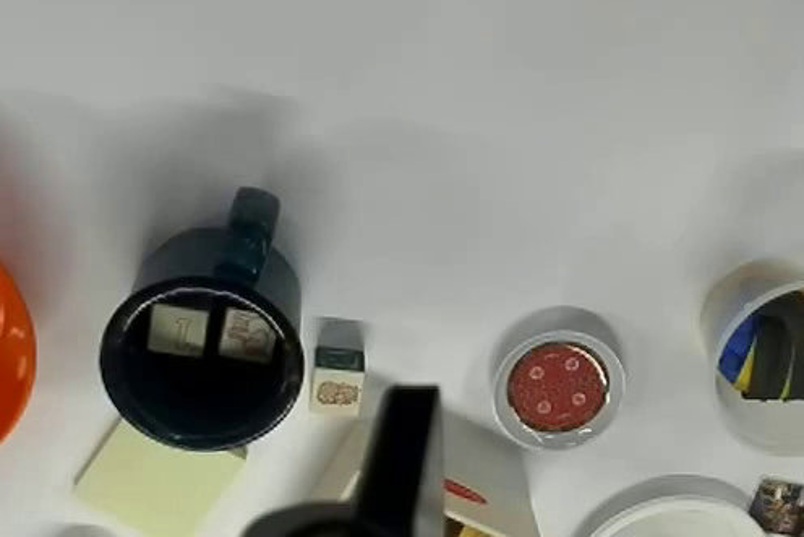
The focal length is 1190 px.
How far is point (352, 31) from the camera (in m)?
0.67
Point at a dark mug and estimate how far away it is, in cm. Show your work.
Location: (203, 339)
Opposite edges: (194, 228), (206, 450)
Apparent span = sqrt((206 - 194)^2 + (450 - 228)^2) = 222 px
Physical span: about 12.4 cm
Depth = focal length * physical span / apparent span = 1190 * 12.4 / 222 = 66.5 cm
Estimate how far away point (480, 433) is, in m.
0.77
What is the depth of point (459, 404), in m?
0.76
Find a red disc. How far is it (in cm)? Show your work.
Location: (556, 375)
Opposite edges: (508, 387), (607, 387)
Apparent span = 607 - 508 = 99 px
Physical span: about 6.3 cm
Depth = focal length * physical span / apparent span = 1190 * 6.3 / 99 = 75.7 cm
